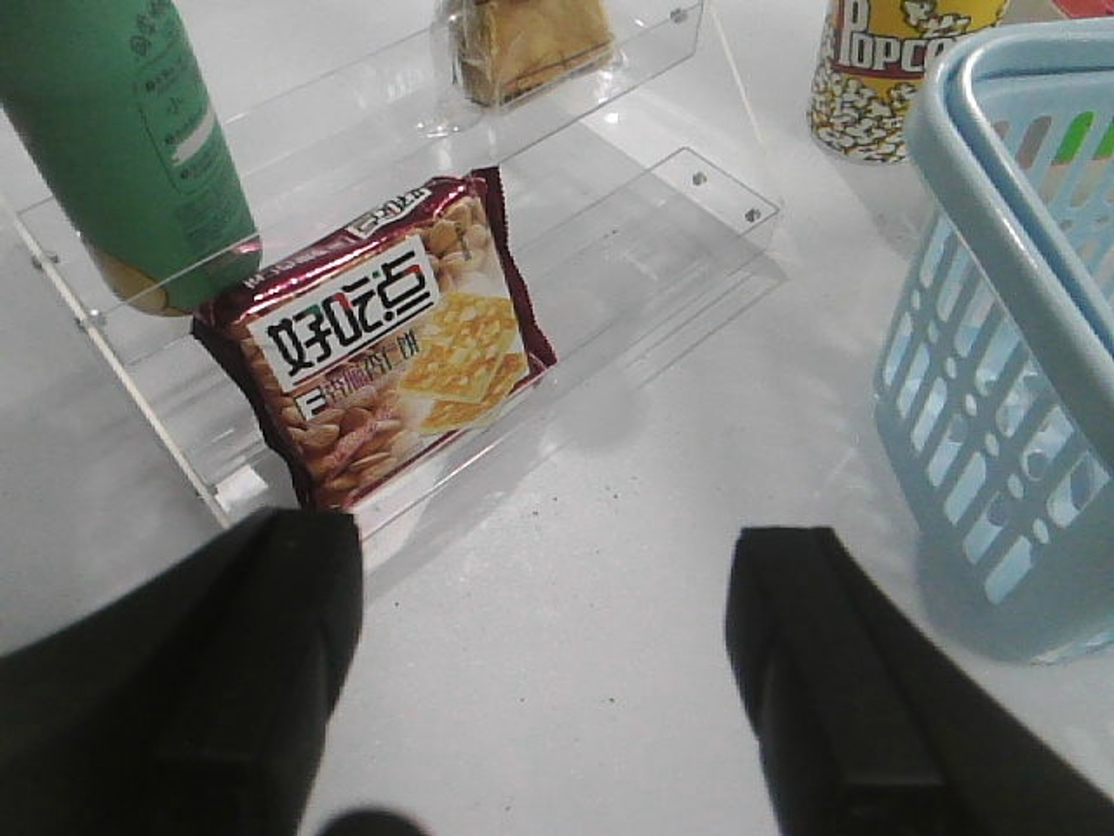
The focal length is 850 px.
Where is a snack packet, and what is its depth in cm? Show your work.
Position in the image: (385, 340)
Opposite edges: (258, 417), (512, 262)
Apparent span = √((512 - 258)² + (417 - 262)²) = 298 px
Real span ≈ 13.4 cm
Depth = focal length × real span / apparent span = 850 × 13.4 / 298 = 38.2 cm
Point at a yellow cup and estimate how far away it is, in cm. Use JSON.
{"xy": [879, 44], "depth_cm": 50.6}
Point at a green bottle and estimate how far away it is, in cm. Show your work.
Position in the image: (101, 86)
Opposite edges: (42, 174), (213, 114)
Apparent span = √((213 - 42)² + (174 - 114)²) = 181 px
Real span ≈ 6.2 cm
Depth = focal length × real span / apparent span = 850 × 6.2 / 181 = 29.1 cm
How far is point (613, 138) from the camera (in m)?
0.592
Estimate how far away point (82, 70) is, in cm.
27.1
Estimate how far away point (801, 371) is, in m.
0.472
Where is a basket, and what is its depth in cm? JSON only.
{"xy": [996, 366], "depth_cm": 32.6}
